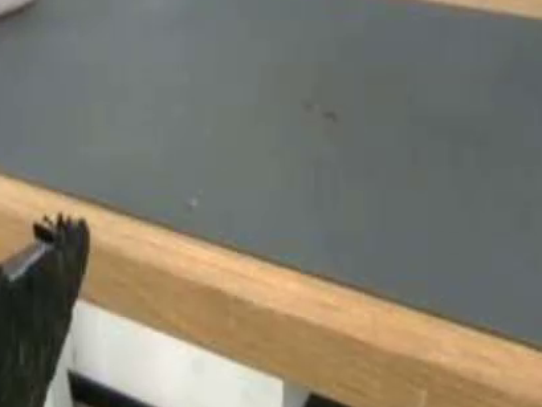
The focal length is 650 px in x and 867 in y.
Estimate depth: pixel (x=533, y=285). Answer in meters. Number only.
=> 0.254
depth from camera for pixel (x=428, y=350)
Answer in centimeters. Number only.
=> 22.9
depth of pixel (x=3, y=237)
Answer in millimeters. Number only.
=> 308
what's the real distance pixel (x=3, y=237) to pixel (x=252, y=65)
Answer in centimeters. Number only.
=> 19.8
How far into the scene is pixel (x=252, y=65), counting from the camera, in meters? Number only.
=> 0.449
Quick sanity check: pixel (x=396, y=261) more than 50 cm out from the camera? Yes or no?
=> no
